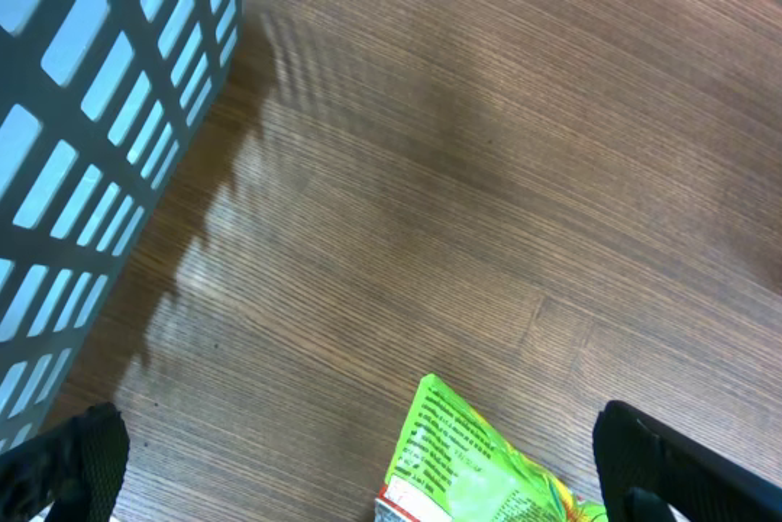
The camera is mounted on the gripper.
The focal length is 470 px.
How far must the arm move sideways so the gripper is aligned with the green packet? 2.0 in right
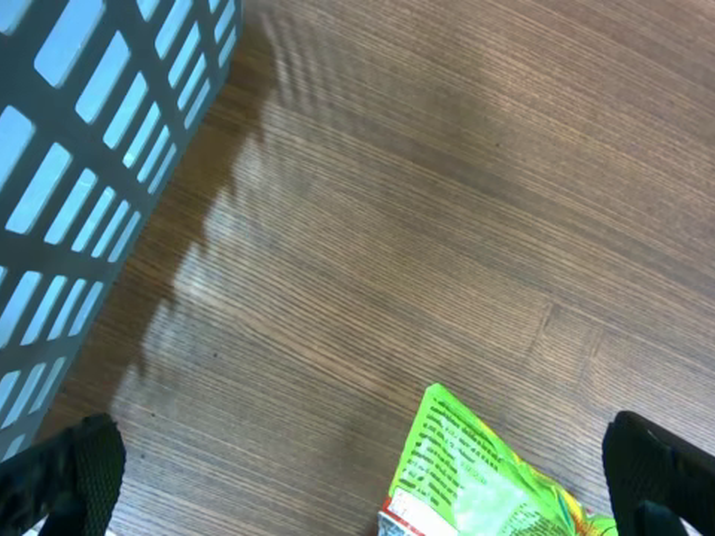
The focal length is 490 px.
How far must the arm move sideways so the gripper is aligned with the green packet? 2.1 in right
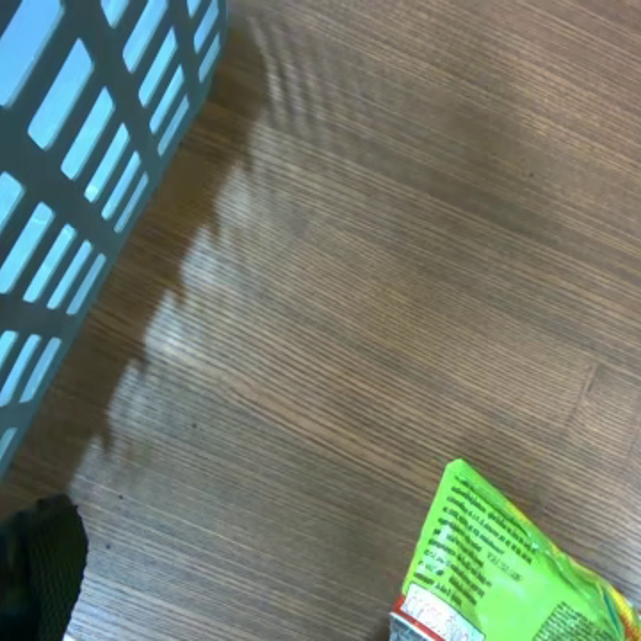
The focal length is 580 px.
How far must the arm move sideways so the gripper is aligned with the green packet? 2.0 in right
